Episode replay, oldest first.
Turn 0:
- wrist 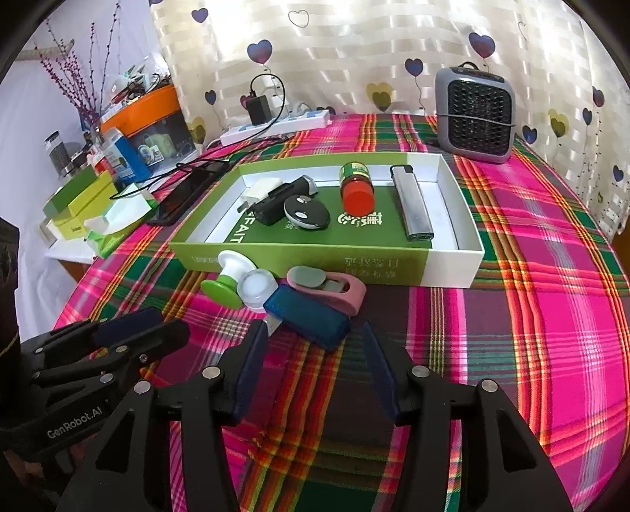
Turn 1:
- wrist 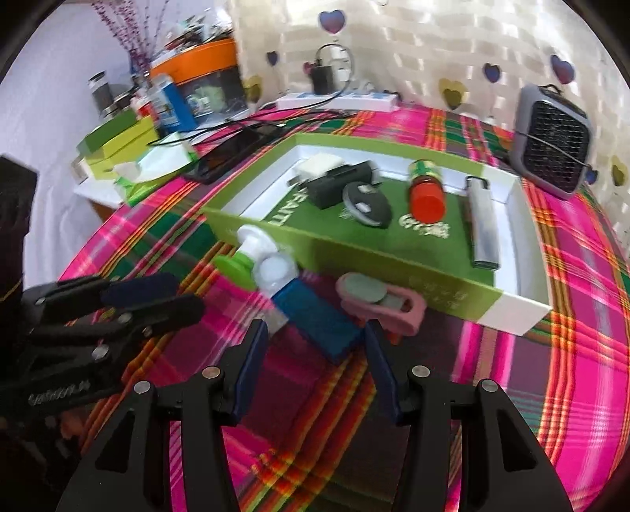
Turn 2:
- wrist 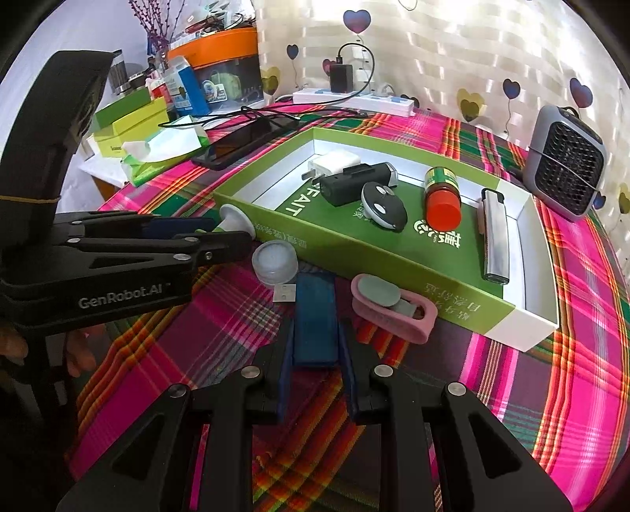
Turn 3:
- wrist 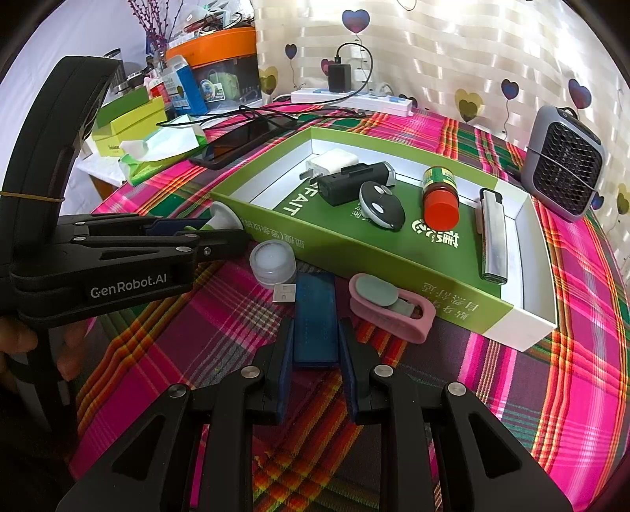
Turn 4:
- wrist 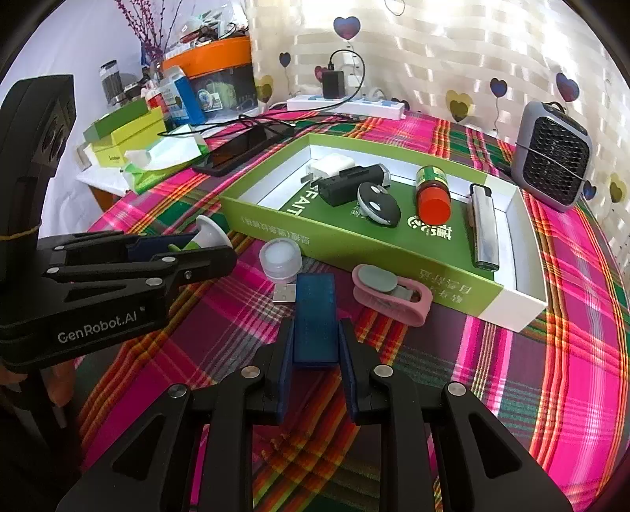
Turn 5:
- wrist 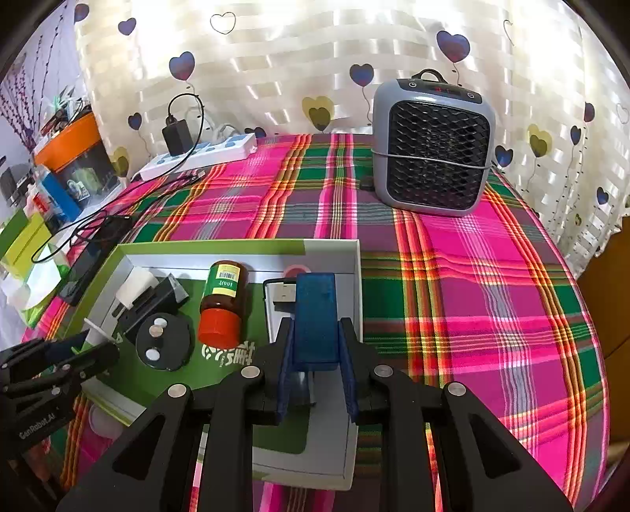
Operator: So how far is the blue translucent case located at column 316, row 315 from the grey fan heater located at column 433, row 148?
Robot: About 17.0 centimetres
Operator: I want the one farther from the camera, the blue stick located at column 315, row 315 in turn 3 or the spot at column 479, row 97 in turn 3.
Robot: The spot at column 479, row 97 in turn 3
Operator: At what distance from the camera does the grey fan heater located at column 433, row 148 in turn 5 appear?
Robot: About 17.2 centimetres
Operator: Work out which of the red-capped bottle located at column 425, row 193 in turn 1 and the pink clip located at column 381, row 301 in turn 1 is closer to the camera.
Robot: The pink clip
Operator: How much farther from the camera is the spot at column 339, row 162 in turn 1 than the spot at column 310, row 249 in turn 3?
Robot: 7.2 centimetres
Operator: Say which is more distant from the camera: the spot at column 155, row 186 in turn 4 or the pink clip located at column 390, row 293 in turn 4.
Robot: The spot at column 155, row 186 in turn 4
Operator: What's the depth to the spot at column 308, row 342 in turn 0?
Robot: About 14.2 centimetres
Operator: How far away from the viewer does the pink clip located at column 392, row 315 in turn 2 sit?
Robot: About 11.2 centimetres
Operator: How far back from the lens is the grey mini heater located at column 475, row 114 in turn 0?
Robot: About 21.4 centimetres
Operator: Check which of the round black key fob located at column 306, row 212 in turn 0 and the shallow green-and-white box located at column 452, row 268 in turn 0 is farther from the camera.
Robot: The round black key fob
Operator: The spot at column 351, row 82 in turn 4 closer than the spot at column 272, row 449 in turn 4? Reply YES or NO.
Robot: NO
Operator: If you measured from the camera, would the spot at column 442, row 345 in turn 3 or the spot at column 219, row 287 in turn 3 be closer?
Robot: The spot at column 442, row 345 in turn 3
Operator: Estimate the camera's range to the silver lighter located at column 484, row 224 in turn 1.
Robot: About 14.1 centimetres
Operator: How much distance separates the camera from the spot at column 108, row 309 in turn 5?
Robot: About 17.7 centimetres
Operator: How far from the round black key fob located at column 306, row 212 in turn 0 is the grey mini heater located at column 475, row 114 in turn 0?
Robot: About 25.9 centimetres
